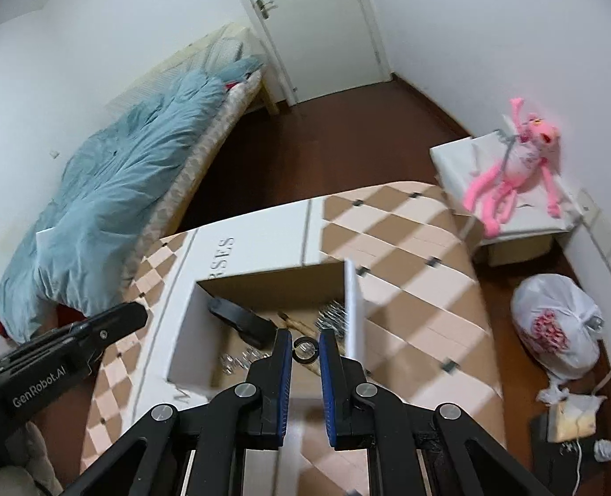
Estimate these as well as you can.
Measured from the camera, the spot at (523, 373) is 0.463 m away.
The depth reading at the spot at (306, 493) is 0.169 m.
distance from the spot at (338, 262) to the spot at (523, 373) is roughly 0.631 m
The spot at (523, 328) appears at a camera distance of 0.466 m.
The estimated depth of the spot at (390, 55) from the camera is 1.754 m.
